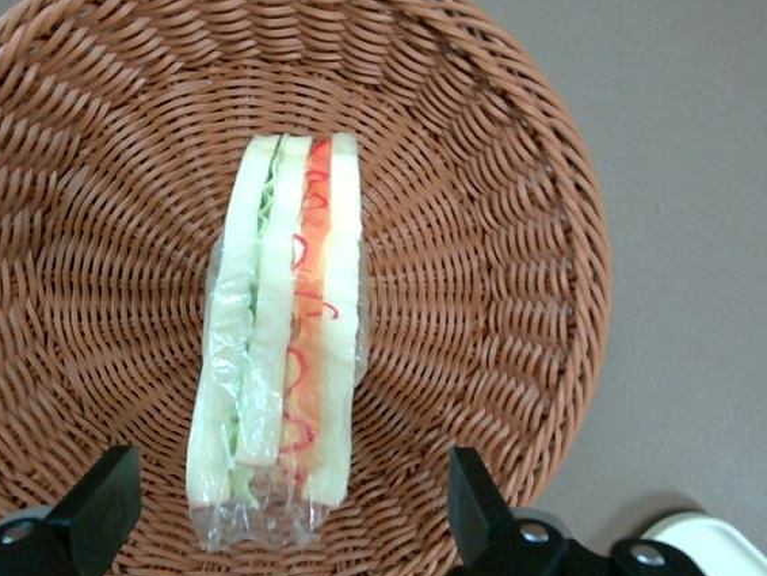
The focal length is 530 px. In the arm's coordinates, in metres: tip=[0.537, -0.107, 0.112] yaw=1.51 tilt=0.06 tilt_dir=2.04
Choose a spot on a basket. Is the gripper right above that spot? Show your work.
Basket: pixel (495, 157)
Going straight down, the gripper lands at: (298, 454)
Offset right in the picture ~ 0.086 m
Offset up in the picture ~ 0.098 m
Picture right, in the arm's axes = (cos(yaw), sin(yaw)) = (cos(1.51), sin(1.51)) = (0.061, 0.998)
Picture up, in the arm's axes = (-sin(yaw), cos(yaw)) = (-0.998, 0.061)
Move = offset right * picture right + offset up * picture up = 0.086 * (0.061, 0.998) + 0.098 * (-0.998, 0.061) = (-0.093, 0.092) m
Target = tip + move = (0.537, -0.107) + (-0.093, 0.092) = (0.444, -0.015) m
Length of the move = sqrt((-0.093)**2 + 0.092**2) = 0.131 m
Lined up (within 0.02 m)? 0.131 >= 0.02, so no
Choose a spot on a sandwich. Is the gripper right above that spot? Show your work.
Sandwich: pixel (282, 347)
Going straight down, the gripper lands at: (298, 454)
Offset right in the picture ~ -0.004 m
Offset up in the picture ~ 0.034 m
Picture right, in the arm's axes = (cos(yaw), sin(yaw)) = (cos(1.51), sin(1.51)) = (0.061, 0.998)
Picture up, in the arm's axes = (-sin(yaw), cos(yaw)) = (-0.998, 0.061)
Move = offset right * picture right + offset up * picture up = -0.004 * (0.061, 0.998) + 0.034 * (-0.998, 0.061) = (-0.034, -0.002) m
Target = tip + move = (0.537, -0.107) + (-0.034, -0.002) = (0.503, -0.109) m
Length of the move = sqrt((-0.034)**2 + (-0.002)**2) = 0.034 m
Lined up (within 0.02 m)? 0.034 >= 0.02, so no
